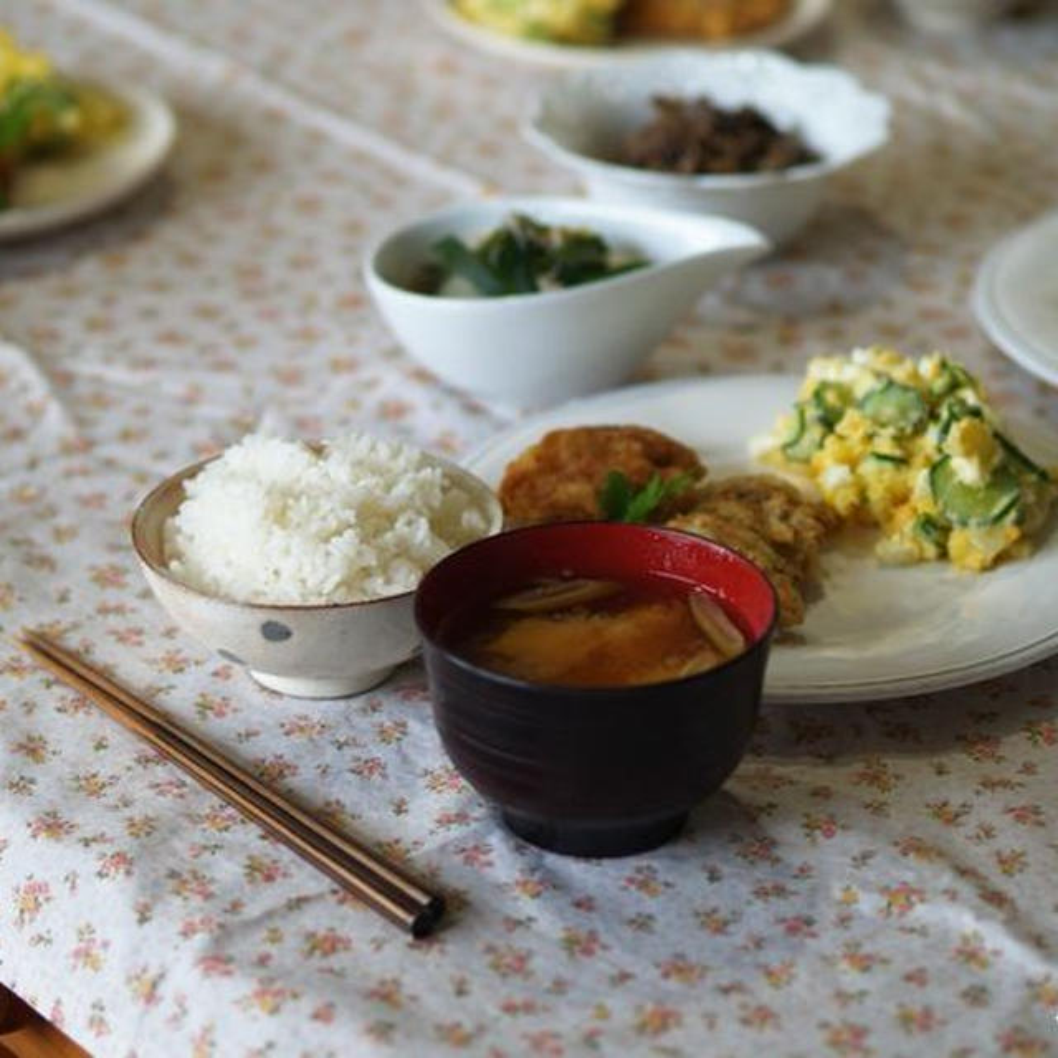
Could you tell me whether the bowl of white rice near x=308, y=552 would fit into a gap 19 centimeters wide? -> Yes.
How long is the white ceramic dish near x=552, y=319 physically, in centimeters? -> About 16 centimeters.
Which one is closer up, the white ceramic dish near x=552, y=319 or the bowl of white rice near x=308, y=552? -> The bowl of white rice.
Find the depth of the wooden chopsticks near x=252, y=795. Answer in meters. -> About 0.92 meters.
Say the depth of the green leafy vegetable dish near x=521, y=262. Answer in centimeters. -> About 116 centimeters.
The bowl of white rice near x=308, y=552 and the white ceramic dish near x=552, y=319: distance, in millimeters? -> About 239 millimeters.
